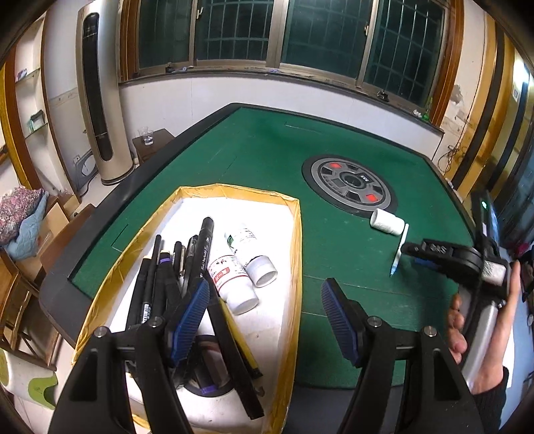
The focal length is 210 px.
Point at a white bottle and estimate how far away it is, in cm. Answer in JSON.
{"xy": [232, 282], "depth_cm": 18.3}
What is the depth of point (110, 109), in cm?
104.9
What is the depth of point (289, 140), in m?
0.507
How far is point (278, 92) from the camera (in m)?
1.146
